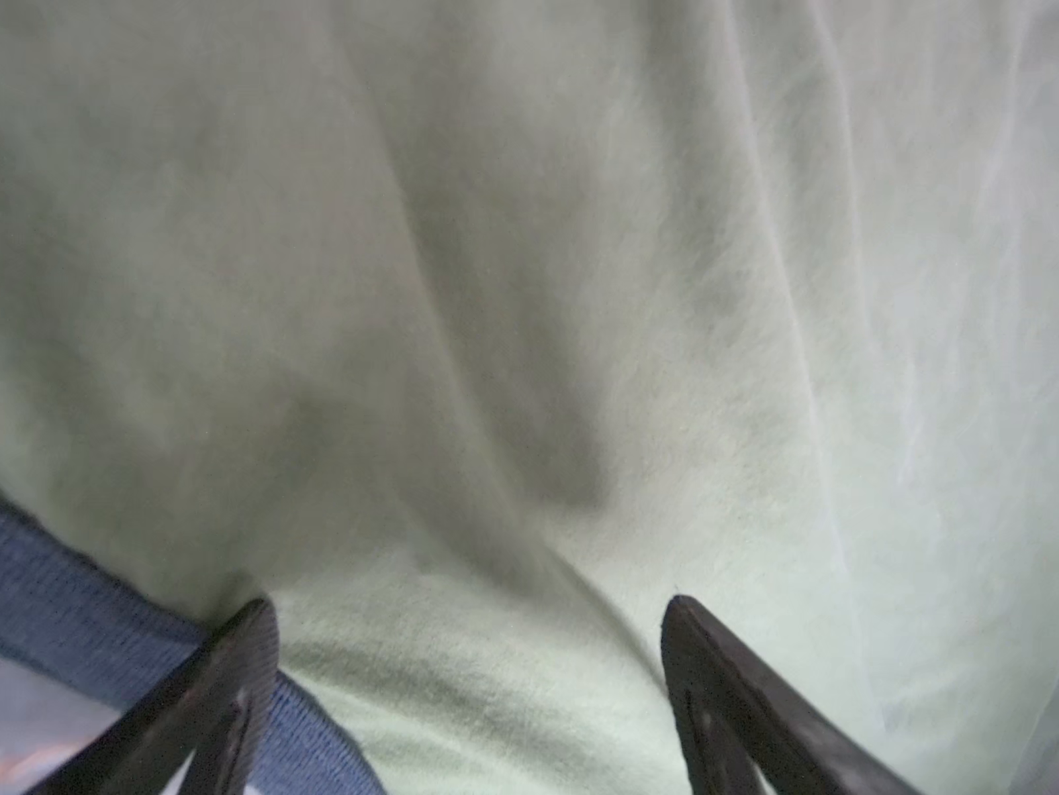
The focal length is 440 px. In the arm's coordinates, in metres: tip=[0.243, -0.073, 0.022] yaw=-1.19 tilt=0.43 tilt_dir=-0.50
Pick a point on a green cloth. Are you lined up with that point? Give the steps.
Green cloth: pixel (472, 324)
Spot straight below the gripper: (441, 588)
Offset right in the picture ≈ 0.007 m
Offset up in the picture ≈ 0.061 m
Picture right, in the arm's axes = (cos(yaw), sin(yaw)) = (cos(-1.19), sin(-1.19)) = (0.372, -0.928)
Picture up, in the arm's axes = (-sin(yaw), cos(yaw)) = (0.928, 0.372)
Move = offset right × picture right + offset up × picture up = 0.007 × (0.372, -0.928) + 0.061 × (0.928, 0.372) = (0.059, 0.016) m
Goal = tip + move = (0.243, -0.073) + (0.059, 0.016) = (0.302, -0.057) m
Distance to move = √(0.059² + 0.016²) = 0.061 m
Lined up (within 0.02 m)? 0.061 ≥ 0.02, so no
